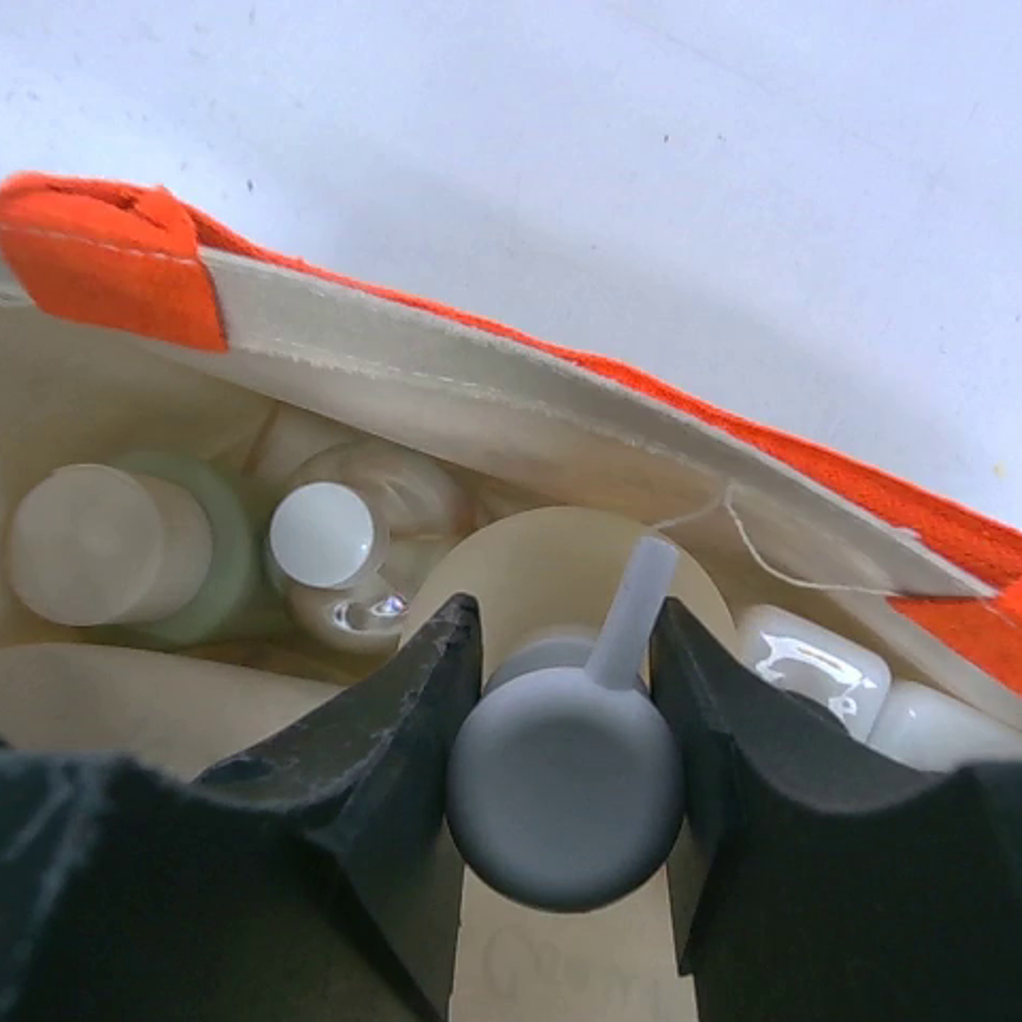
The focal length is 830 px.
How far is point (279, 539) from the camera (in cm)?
23.0
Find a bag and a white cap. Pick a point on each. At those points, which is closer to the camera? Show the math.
Bag: pixel (84, 320), depth ≈ 16.2 cm
White cap: pixel (111, 548), depth ≈ 23.7 cm
Depths: 16.2 < 23.7
Answer: bag
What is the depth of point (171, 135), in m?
0.414
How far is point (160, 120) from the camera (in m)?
0.415
